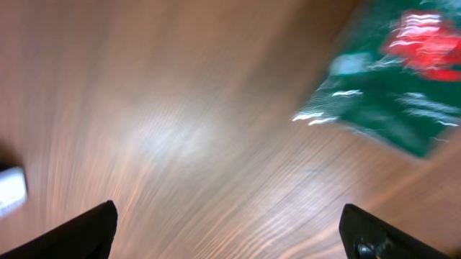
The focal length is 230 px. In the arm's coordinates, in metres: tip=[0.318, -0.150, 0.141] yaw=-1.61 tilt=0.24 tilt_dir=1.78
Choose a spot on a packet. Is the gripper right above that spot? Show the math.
Packet: at (392, 101)
Where the gripper would land: (266, 93)
Offset right in the picture ≈ 0.108 m
Offset up in the picture ≈ 0.003 m
Picture right, in the arm's axes = (cos(yaw), sin(yaw)) = (cos(-1.61), sin(-1.61)) = (-0.039, -0.999)
Picture up, in the arm's axes = (-sin(yaw), cos(yaw)) = (0.999, -0.039)
Move = offset right × picture right + offset up × picture up = 0.108 × (-0.039, -0.999) + 0.003 × (0.999, -0.039) = (-0.001, -0.108) m
Target = tip + move = (0.318, -0.150) + (-0.001, -0.108) = (0.317, -0.258) m
Distance to move = √((-0.001)² + (-0.108)²) = 0.108 m
Lined up (within 0.02 m)? 0.108 ≥ 0.02, so no
